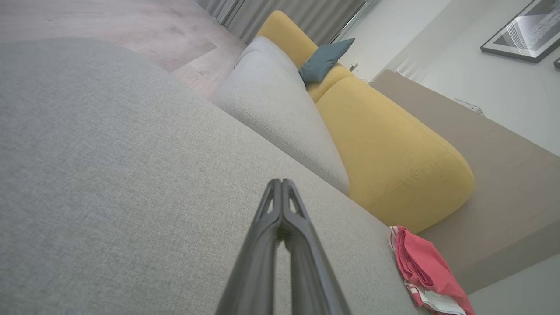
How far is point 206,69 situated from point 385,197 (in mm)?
1416

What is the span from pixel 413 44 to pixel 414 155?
4.744 ft

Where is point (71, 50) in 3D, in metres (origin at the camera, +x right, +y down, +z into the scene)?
(-0.273, -0.154, 0.264)

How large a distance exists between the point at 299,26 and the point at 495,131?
314.1 centimetres

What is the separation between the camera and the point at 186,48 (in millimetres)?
1524

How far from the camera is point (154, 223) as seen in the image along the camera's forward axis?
180mm

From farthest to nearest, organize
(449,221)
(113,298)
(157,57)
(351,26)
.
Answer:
(351,26) → (157,57) → (449,221) → (113,298)

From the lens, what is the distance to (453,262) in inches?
28.65

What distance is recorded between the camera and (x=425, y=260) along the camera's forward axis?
0.43 m

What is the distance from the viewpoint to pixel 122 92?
26.3 cm

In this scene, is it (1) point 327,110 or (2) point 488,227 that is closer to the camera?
(2) point 488,227

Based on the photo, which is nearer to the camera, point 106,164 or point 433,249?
point 106,164

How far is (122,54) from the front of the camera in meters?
0.34

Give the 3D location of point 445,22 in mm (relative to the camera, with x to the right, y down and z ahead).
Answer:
(1262, -1114, 1567)

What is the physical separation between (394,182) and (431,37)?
5.246ft

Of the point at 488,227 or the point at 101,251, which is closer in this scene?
the point at 101,251

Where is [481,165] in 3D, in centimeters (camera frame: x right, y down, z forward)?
(80.0, -0.8, 82.5)

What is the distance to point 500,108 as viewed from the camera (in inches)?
43.59

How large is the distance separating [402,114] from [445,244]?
21.60 inches

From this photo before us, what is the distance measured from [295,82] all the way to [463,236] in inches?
45.48

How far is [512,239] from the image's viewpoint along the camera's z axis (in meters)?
0.63

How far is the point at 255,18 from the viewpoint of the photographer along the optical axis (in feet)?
10.18

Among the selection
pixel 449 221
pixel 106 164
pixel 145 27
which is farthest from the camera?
pixel 145 27
